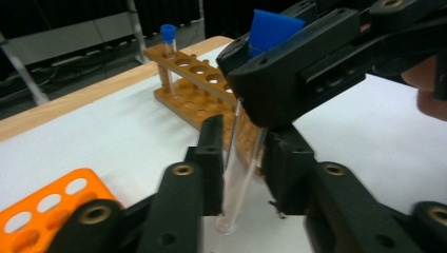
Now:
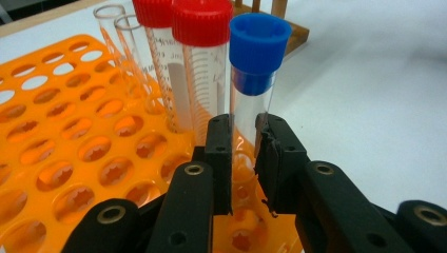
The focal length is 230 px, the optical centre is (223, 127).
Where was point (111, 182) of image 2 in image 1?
out of view
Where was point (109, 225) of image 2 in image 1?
on the gripper
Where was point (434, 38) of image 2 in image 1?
[424, 150]
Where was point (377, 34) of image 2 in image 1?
[369, 143]
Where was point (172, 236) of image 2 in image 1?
on the gripper
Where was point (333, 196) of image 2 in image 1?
on the gripper
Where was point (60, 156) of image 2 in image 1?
out of view
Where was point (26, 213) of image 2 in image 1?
out of view
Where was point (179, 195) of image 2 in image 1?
on the gripper
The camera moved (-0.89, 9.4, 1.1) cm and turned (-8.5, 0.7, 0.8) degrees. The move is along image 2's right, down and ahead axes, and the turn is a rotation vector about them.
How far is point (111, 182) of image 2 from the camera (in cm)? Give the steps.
Same point in image 1: out of view, so can't triangulate
Depth ≈ 11.5 cm
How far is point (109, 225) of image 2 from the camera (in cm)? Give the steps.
Same point in image 1: it moves with the camera, so can't triangulate
Depth ≈ 5.4 cm
